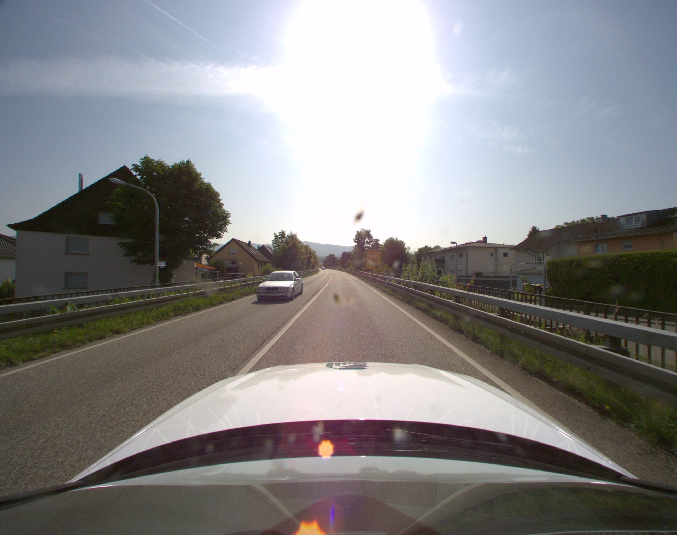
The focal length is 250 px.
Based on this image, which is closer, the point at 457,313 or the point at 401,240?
the point at 457,313

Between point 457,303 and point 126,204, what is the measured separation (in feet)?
84.0

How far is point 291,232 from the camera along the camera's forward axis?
1612 inches

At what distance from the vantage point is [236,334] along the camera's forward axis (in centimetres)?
600

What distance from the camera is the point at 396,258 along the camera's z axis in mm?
67402

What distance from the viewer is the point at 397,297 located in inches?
480

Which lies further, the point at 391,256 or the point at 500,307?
the point at 391,256

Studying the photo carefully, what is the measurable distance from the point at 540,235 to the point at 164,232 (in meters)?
50.5

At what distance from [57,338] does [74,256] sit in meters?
24.0

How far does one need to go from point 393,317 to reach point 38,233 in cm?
2879

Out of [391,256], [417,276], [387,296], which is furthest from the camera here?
[391,256]

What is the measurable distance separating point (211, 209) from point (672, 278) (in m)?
29.6

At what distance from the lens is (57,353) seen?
189 inches

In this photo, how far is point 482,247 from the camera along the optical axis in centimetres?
5097

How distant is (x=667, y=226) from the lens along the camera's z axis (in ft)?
77.8

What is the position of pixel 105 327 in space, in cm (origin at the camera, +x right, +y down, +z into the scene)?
(-560, 143, 598)

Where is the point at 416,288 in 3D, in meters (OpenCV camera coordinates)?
(3.17, 0.95, 10.89)

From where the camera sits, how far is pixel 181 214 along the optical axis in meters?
21.8

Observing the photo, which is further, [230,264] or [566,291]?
[230,264]

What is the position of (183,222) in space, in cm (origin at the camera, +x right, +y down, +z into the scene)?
(-1350, -366, 2145)

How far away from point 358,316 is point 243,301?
6566 millimetres

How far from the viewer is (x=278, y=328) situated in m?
6.40

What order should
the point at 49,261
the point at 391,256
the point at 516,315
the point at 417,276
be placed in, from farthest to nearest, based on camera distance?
1. the point at 391,256
2. the point at 49,261
3. the point at 417,276
4. the point at 516,315
